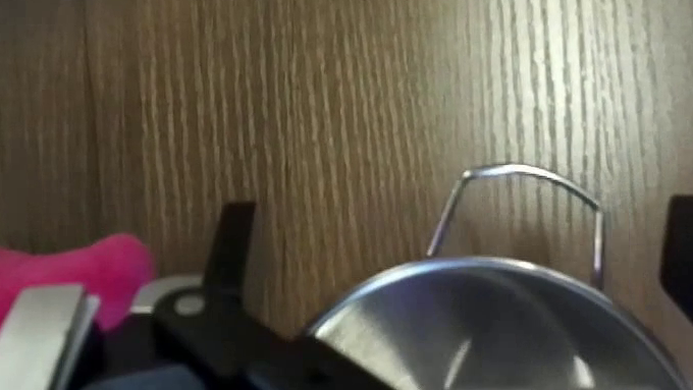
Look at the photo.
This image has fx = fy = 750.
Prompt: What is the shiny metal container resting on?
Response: A brown wood-grain surface

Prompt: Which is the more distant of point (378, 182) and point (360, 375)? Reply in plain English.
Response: Point (378, 182) is farther.

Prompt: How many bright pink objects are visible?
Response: One

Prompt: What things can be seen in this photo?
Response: A shiny metal bowl-like container with a wire handle, a bright pink object, and black gripper parts are seen over a brown wood-grain surface.

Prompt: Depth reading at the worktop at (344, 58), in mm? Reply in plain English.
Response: About 225 mm from the camera.

